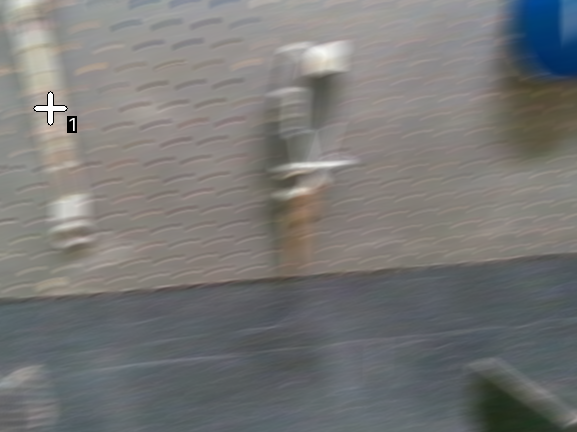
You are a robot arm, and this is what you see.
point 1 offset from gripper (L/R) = 14.1 centimetres to the left.
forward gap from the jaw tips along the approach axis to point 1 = 21.4 centimetres.
